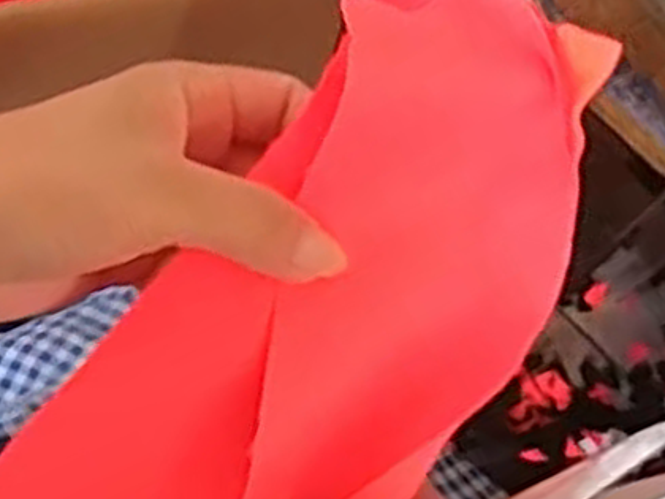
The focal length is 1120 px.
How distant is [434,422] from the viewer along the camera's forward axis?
1.046 feet

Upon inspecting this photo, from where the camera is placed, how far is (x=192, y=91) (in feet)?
1.032

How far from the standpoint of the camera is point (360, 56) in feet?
0.965

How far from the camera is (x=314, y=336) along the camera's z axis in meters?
0.319

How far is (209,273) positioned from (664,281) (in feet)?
3.084

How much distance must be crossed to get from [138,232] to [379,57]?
77 mm

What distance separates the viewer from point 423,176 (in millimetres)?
306

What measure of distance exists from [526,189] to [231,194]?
0.256 ft

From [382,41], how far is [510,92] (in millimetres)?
37

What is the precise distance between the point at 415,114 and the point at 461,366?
0.070m

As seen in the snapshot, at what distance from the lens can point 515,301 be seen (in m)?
0.314

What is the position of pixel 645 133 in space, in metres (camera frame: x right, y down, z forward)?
(0.096, -0.036, 0.376)

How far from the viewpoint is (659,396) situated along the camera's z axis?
3.822 feet

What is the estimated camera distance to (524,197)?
1.015 feet

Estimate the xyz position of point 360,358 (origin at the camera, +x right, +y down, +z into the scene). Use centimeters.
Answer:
(0.7, 3.1, 32.1)

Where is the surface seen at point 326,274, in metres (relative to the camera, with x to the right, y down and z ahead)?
(-0.002, 0.007, 0.315)

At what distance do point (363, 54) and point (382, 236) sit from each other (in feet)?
0.165

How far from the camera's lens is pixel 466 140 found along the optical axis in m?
0.304
